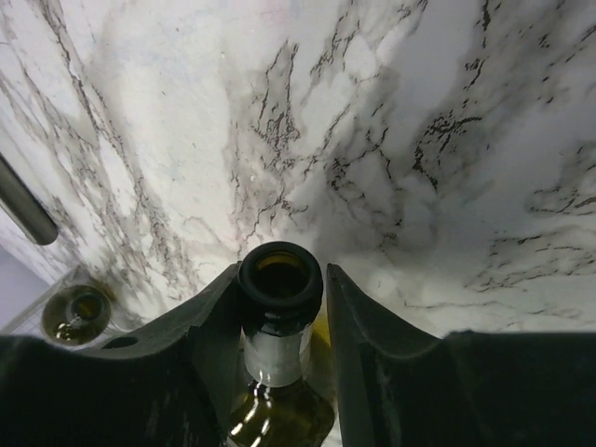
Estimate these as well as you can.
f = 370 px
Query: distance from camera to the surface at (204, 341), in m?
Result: I'd estimate 0.082 meters.
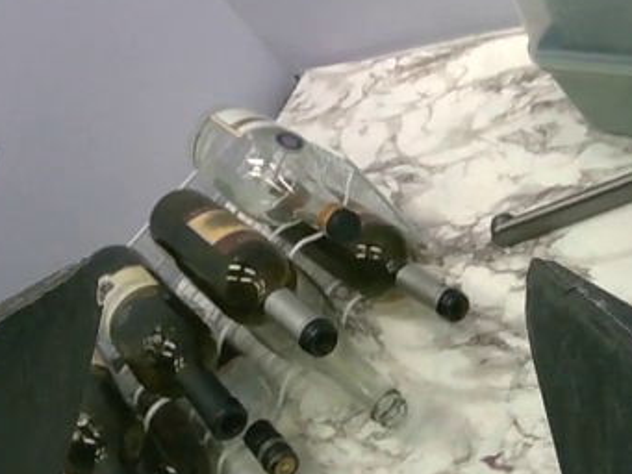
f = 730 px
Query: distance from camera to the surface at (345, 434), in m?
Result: I'd estimate 0.660 meters.
